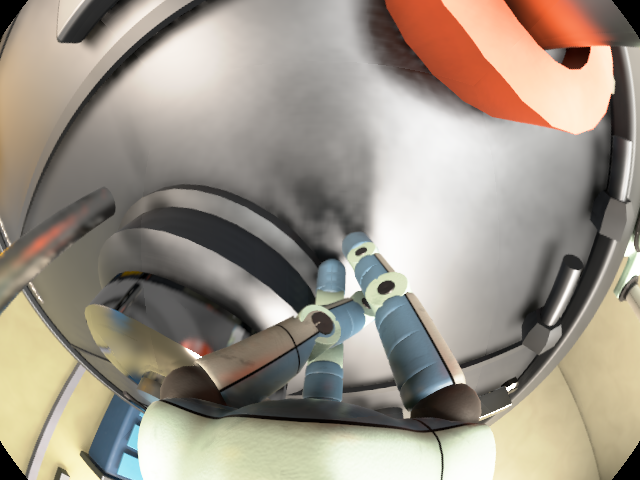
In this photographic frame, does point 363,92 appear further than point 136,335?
Yes

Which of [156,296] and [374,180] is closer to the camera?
[156,296]

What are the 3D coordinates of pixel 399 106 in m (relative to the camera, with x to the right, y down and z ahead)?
(0.042, -0.071, 0.102)

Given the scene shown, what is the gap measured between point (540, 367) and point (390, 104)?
468mm

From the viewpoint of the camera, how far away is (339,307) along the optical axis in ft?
0.305

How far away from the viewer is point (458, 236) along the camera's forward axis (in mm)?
138

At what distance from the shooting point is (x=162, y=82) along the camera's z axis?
0.095 metres

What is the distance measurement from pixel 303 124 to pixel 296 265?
0.083 meters

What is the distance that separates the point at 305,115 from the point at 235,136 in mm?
42

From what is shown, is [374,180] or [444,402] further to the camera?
[374,180]

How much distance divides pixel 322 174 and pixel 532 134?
151 millimetres

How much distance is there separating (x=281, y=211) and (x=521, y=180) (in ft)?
0.557

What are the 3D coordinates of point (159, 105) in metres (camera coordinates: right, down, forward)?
(-0.103, -0.086, 0.103)

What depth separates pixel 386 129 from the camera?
109mm

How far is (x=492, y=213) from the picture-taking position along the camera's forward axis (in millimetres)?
127

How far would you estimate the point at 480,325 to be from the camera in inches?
7.34

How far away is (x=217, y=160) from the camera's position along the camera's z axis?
4.81 inches

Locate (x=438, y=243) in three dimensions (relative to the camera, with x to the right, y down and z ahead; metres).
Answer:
(0.081, 0.002, 0.142)

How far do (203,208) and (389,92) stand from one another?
124mm

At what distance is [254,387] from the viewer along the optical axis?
49 millimetres

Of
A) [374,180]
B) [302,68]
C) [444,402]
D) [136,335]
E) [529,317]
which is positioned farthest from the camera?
[529,317]

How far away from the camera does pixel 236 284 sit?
105mm

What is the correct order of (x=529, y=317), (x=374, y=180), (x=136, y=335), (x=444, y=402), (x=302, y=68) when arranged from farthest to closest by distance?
1. (x=529, y=317)
2. (x=374, y=180)
3. (x=302, y=68)
4. (x=136, y=335)
5. (x=444, y=402)
